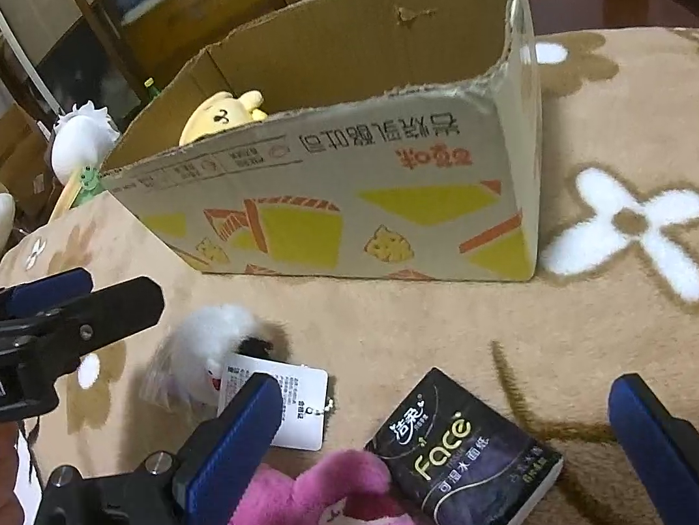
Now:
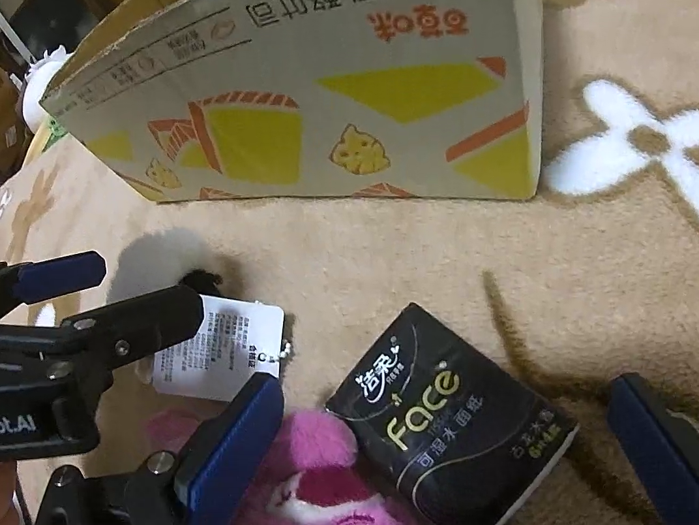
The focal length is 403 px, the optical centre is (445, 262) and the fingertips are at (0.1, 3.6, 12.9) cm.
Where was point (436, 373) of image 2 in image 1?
[453, 421]
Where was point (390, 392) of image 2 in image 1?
[417, 436]
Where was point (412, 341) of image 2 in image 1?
[434, 397]
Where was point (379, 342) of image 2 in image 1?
[408, 398]
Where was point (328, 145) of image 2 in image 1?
[363, 240]
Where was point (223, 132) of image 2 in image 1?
[274, 224]
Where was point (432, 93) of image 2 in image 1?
[446, 205]
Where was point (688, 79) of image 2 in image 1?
[669, 160]
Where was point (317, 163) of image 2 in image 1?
[354, 253]
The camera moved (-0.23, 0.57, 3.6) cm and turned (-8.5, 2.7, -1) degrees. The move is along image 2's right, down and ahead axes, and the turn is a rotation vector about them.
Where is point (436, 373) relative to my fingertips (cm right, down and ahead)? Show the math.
In image 1: (453, 421)
Lens distortion: too large to triangulate
Depth by eye: about 11.0 cm
Right of the camera = (x - centre x) * depth / focal length = (436 - 445) * 11.0 / 403 = -0.2 cm
Down from the camera = (y - centre y) * depth / focal length = (373 - 262) * 11.0 / 403 = 3.0 cm
Offset = (right, down, depth) - fingertips = (-0.2, 3.0, 11.0) - (0.1, 3.6, 12.9) = (-0.3, -0.6, -1.9) cm
Would closing now pinch that exact spot? maybe
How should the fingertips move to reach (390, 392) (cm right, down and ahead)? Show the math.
In image 1: (417, 436)
Lens distortion: too large to triangulate
Depth by eye: about 11.1 cm
Right of the camera = (x - centre x) * depth / focal length = (390 - 445) * 11.1 / 403 = -1.5 cm
Down from the camera = (y - centre y) * depth / focal length = (392 - 262) * 11.1 / 403 = 3.6 cm
Offset = (right, down, depth) - fingertips = (-1.5, 3.6, 11.1) - (0.1, 3.6, 12.9) = (-1.6, 0.0, -1.8) cm
Would closing now pinch that exact spot? yes
